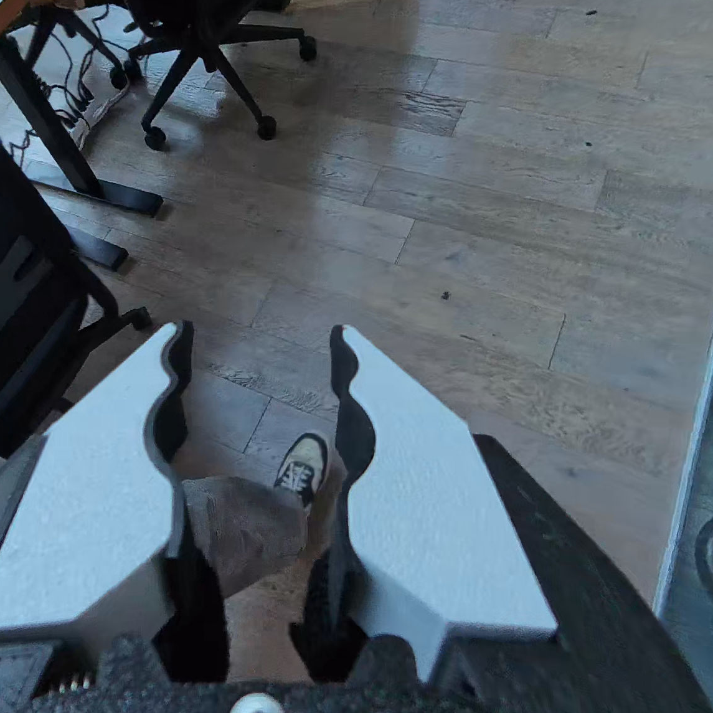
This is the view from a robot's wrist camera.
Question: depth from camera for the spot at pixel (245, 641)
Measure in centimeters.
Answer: Roughly 104.5cm.

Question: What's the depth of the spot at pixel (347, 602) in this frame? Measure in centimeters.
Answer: Roughly 7.5cm.

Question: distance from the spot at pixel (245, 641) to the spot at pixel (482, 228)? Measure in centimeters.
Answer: Roughly 124.0cm.

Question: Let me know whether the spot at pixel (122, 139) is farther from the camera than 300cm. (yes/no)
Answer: No.

